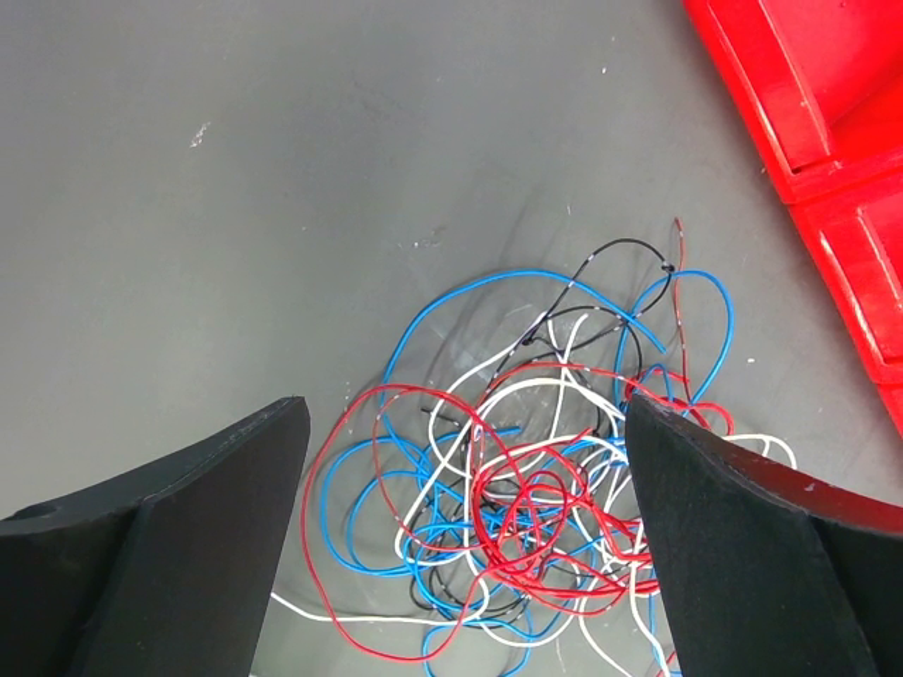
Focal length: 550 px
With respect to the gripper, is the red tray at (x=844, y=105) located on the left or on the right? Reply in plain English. To center on the red tray, the arm must translate right.
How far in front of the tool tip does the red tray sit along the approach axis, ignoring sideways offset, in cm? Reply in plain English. Along where the gripper points, the separation between its tips and the red tray is 20.5 cm.
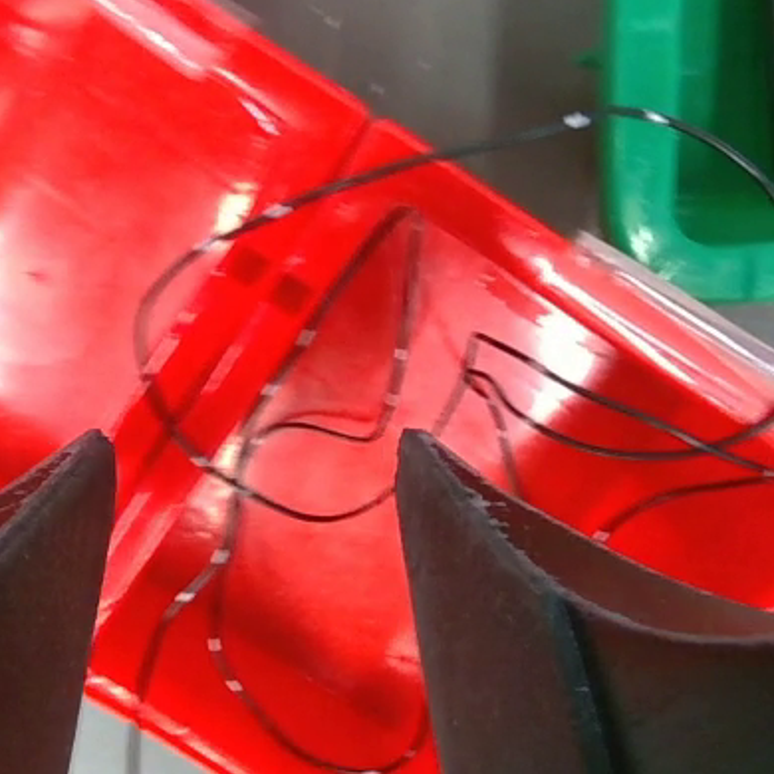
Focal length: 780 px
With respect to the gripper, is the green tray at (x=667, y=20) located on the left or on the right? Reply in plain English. To center on the green tray, the arm must translate right.
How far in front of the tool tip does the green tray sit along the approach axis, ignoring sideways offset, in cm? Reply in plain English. Along where the gripper points, the separation between its tips and the green tray is 5.0 cm.
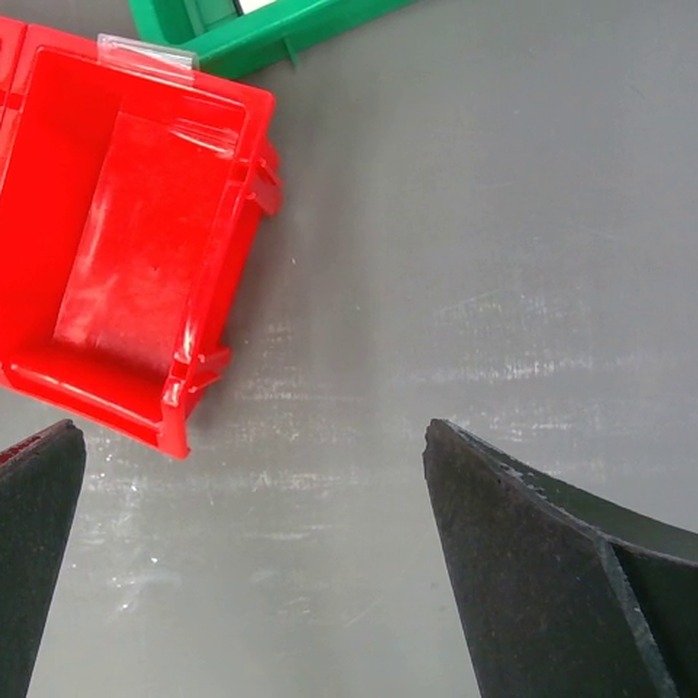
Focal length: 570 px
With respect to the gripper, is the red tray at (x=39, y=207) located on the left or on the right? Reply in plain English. To center on the red tray at (x=39, y=207), the arm must translate left.
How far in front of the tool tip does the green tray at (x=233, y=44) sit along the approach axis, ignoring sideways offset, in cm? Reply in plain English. Along where the gripper points, the separation between its tips and the green tray at (x=233, y=44) is 18.7 cm.
